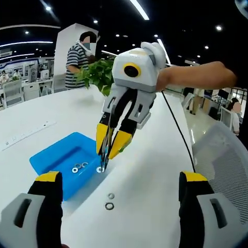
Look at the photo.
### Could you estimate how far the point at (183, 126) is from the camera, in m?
It's roughly 0.582 m from the lens.

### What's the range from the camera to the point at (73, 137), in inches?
Approximately 11.4 in.

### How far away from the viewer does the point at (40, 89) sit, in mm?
About 1905 mm from the camera.

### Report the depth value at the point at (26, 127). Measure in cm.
The depth is 34.4 cm.

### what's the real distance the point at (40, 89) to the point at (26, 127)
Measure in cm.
231.7 cm

